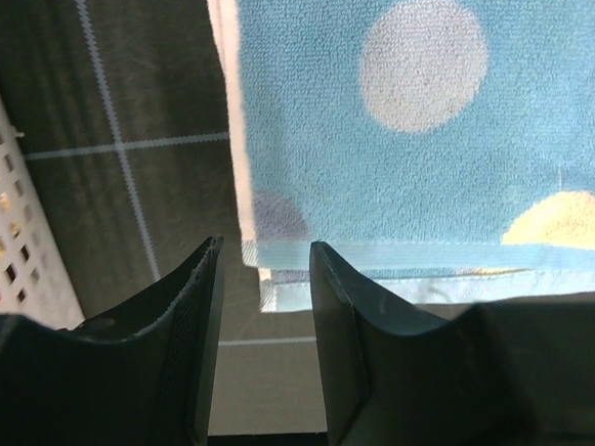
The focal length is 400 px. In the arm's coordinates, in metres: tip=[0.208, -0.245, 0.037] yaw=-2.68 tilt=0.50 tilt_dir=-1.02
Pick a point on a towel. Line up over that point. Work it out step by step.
Towel: pixel (414, 97)
Where the gripper would land: (269, 226)
Offset right in the image ≈ 0.053 m
Offset up in the image ≈ 0.054 m
Image right, in the arm's axes = (cos(yaw), sin(yaw)) = (cos(-2.68), sin(-2.68)) = (-0.895, -0.445)
Image up, in the arm's axes = (-sin(yaw), cos(yaw)) = (0.445, -0.895)
Move = offset right · image right + offset up · image up = 0.053 · (-0.895, -0.445) + 0.054 · (0.445, -0.895) = (-0.023, -0.072) m
Goal = tip + move = (0.208, -0.245) + (-0.023, -0.072) = (0.185, -0.317) m
Length of the move = √((-0.023)² + (-0.072)²) = 0.076 m
Lined up before the move (within 0.02 m)? 0.076 ≥ 0.02, so no
